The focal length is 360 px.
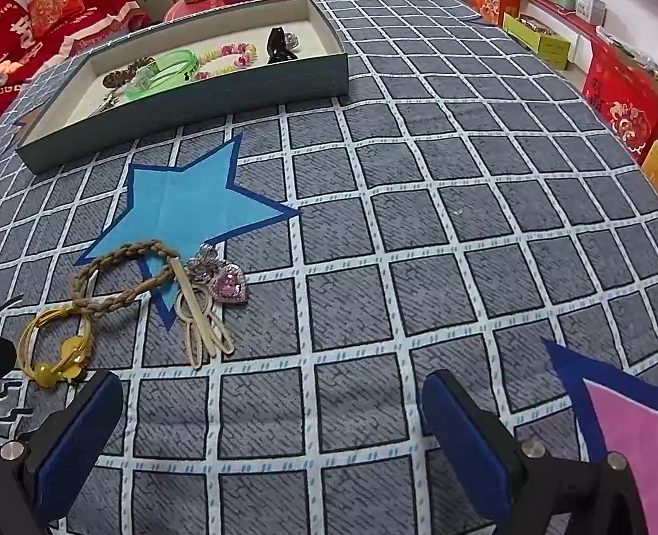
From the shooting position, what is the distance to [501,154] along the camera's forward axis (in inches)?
8.09

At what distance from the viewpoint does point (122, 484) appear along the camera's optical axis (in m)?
0.110

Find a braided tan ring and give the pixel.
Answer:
[125, 277]

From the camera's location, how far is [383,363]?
0.457 feet

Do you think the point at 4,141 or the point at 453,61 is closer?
the point at 453,61

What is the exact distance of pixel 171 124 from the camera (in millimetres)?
237

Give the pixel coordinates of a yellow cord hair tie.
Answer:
(58, 347)

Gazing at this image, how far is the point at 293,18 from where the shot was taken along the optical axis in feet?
1.140

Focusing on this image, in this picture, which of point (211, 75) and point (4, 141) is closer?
point (211, 75)

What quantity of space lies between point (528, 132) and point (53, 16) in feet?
7.931

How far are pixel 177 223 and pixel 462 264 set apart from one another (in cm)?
15.3

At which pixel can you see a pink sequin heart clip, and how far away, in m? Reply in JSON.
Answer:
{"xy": [225, 282], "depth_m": 0.157}

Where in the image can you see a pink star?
[656, 461]

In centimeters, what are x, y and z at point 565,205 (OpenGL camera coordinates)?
(14.8, 3.8, -18.2)

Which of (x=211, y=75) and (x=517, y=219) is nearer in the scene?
(x=517, y=219)

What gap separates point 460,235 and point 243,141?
0.488 feet

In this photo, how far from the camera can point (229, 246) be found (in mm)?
176

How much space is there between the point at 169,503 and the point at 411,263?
14.9 centimetres

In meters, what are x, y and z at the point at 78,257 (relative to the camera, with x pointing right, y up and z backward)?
(-0.153, 0.007, -0.180)

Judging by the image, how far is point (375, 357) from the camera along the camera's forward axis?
0.141 metres

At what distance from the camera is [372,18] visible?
351 millimetres

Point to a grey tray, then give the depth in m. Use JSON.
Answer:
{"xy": [188, 101], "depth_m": 0.223}
